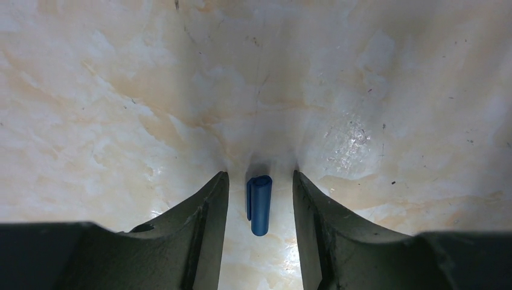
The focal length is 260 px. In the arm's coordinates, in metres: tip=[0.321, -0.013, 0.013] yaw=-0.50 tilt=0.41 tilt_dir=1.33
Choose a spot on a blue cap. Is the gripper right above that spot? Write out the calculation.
Blue cap: pixel (260, 183)
Where the gripper would land: (260, 178)
Offset right in the picture ≈ 0.000 m
Offset up in the picture ≈ -0.001 m
Picture right, in the arm's axes = (cos(yaw), sin(yaw)) = (cos(-0.50), sin(-0.50)) = (0.878, -0.479)
Picture up, in the arm's axes = (-sin(yaw), cos(yaw)) = (0.479, 0.878)
Move = offset right × picture right + offset up × picture up = 0.000 × (0.878, -0.479) + (-0.001) × (0.479, 0.878) = (0.000, -0.001) m
New position = tip + move = (0.321, -0.013) + (0.000, -0.001) = (0.321, -0.014) m
Length of the move = √(0.000² + (-0.001)²) = 0.001 m
Lined up (within 0.02 m)? 0.001 < 0.02, so yes
